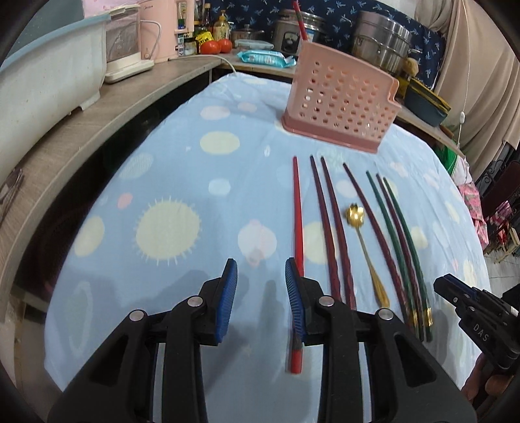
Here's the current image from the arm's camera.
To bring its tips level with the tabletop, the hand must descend 3 centimetres.
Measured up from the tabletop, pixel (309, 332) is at 8 centimetres.
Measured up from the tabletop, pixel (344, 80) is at 11 centimetres.
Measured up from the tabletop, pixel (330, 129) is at 2 centimetres.
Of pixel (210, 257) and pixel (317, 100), pixel (210, 257) is lower.
